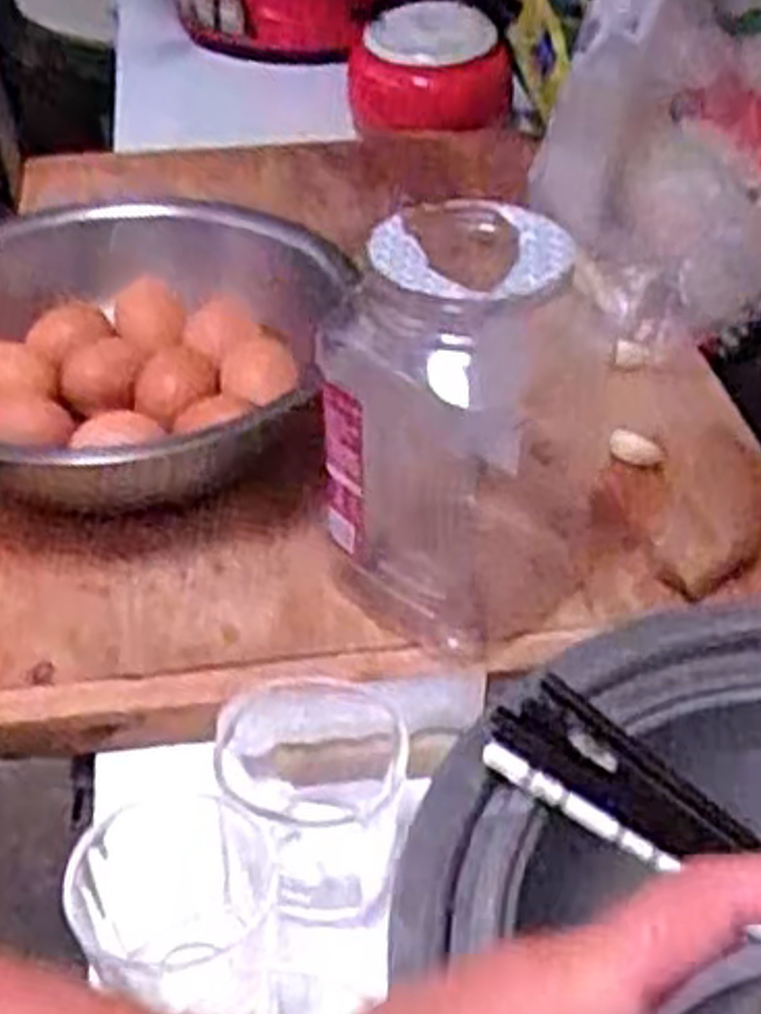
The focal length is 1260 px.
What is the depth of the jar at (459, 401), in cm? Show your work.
Endpoints: (459, 199), (459, 659)
Real size ≈ 20.4 cm
Size in the image = 659 − 199 = 460 px
Depth = focal length × real size / size in the image = 1260 × 20.4 / 460 = 55.9 cm
